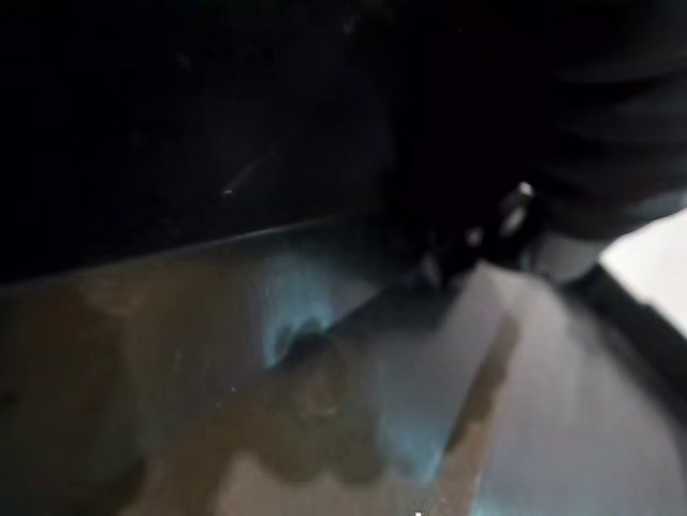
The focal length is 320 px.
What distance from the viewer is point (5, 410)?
12.2cm

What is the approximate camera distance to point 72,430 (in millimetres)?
132

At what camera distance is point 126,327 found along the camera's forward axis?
15.8 cm

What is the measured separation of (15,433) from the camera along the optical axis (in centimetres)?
12.1

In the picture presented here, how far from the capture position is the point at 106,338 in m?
0.150

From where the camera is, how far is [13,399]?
12.5cm
